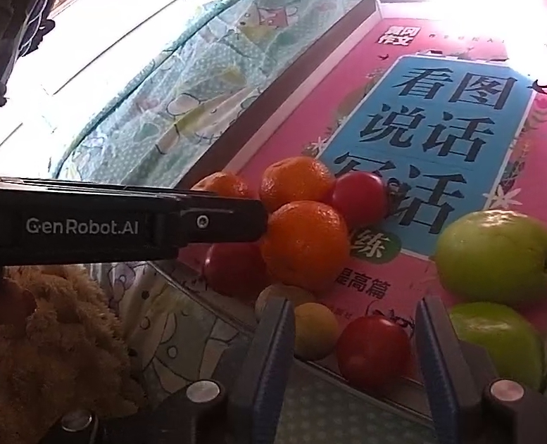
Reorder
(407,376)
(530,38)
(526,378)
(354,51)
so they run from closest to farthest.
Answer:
(526,378) < (407,376) < (530,38) < (354,51)

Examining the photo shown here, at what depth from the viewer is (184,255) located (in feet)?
0.822

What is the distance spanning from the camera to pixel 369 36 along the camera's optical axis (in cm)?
33.6

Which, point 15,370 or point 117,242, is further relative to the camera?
point 15,370

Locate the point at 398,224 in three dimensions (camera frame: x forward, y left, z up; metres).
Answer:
(0.205, -0.061, -0.002)

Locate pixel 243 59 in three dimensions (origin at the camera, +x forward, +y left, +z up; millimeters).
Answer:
(407, 34, 159)

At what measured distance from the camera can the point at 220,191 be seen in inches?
8.91

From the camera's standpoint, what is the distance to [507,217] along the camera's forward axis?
0.143 m

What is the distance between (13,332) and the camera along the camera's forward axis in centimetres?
18.1

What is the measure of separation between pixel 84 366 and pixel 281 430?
10.6 centimetres

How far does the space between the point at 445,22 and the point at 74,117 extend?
0.457m

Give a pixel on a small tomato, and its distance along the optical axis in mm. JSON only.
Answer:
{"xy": [374, 349], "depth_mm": 146}

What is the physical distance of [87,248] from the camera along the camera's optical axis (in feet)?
0.336

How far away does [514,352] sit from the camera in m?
0.106

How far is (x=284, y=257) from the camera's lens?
18.5cm

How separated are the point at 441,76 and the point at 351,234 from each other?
0.139m

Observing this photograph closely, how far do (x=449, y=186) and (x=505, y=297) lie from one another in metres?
0.084
